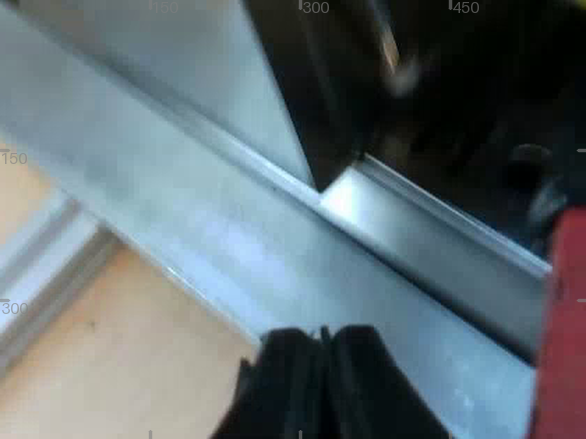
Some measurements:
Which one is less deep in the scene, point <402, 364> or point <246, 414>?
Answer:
Point <246, 414> is closest.
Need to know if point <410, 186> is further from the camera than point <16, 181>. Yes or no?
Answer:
No.
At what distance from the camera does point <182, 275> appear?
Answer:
That's 31.2 cm.
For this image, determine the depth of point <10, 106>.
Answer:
About 35.5 cm.
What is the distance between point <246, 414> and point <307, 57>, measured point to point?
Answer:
~18.1 cm
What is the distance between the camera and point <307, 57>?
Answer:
The camera is 25.9 cm from point <307, 57>.
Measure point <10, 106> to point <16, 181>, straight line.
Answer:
About 5.4 cm apart.
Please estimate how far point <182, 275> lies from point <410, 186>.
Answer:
9.0 cm
